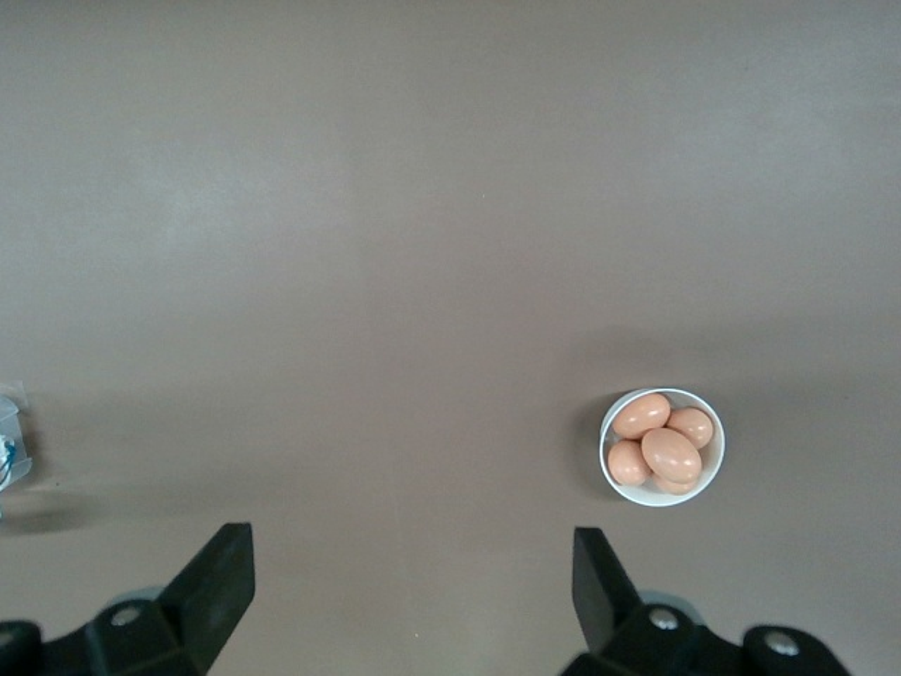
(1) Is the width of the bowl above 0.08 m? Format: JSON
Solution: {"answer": true}
